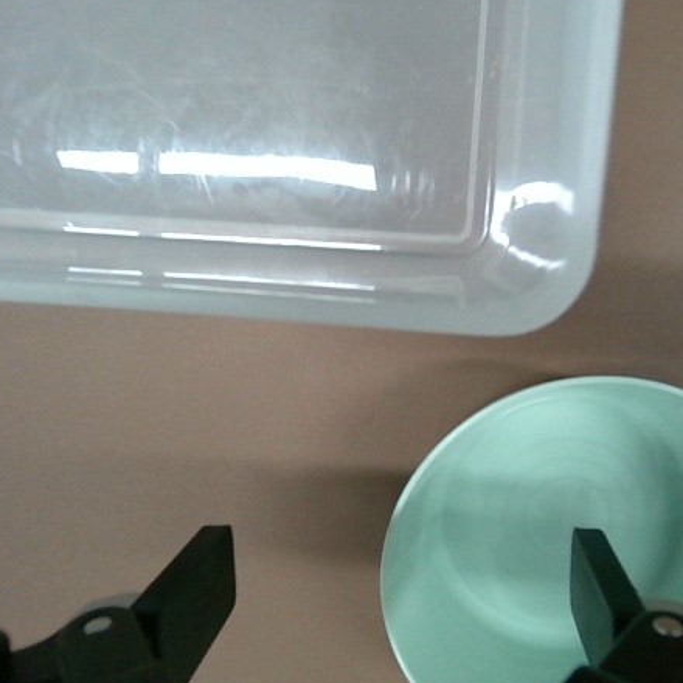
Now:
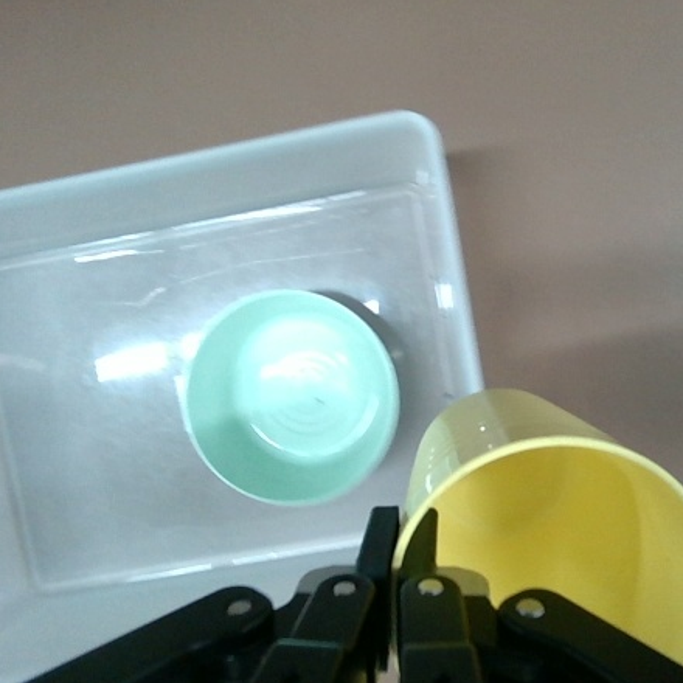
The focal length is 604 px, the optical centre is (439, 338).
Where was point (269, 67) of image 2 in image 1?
out of view
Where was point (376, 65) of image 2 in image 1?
out of view
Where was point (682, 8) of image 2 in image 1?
out of view
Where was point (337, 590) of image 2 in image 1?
on the gripper
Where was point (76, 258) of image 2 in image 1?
out of view
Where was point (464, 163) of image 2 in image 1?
out of view
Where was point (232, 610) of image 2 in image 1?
on the gripper
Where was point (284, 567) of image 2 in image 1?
[82, 245]
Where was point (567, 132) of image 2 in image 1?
out of view
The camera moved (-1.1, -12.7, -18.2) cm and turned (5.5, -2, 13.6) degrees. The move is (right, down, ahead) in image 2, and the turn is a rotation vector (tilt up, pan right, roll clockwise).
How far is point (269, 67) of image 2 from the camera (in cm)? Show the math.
Same point in image 1: out of view, so can't triangulate
Depth: about 36.5 cm
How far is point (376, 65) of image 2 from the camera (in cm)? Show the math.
Same point in image 1: out of view, so can't triangulate
Depth: about 36.4 cm
